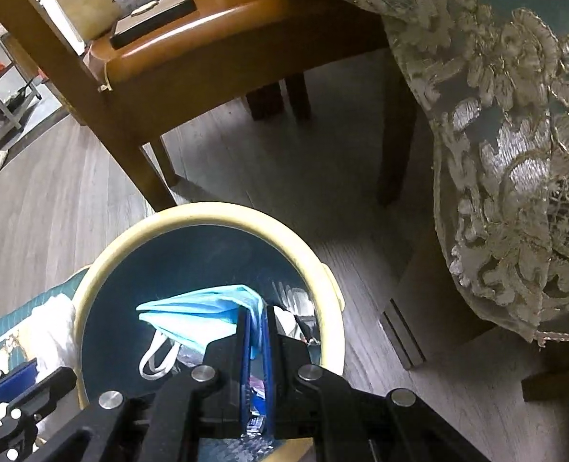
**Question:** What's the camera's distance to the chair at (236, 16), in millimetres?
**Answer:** 177 millimetres

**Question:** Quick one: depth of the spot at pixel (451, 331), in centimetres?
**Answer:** 22.3 centimetres

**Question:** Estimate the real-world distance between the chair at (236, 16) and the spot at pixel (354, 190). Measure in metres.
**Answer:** 0.445 metres

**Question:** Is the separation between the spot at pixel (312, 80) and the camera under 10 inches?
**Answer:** no

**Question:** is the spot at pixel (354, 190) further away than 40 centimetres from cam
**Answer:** yes

